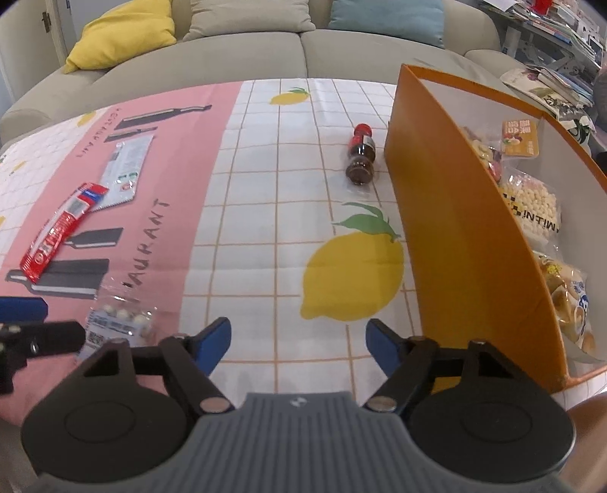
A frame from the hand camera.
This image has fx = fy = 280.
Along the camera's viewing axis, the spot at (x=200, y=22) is 0.641 metres out.
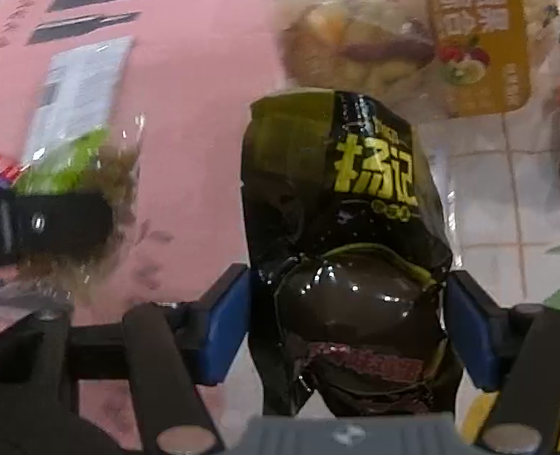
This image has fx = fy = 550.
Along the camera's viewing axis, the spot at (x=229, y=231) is 0.246 metres out.
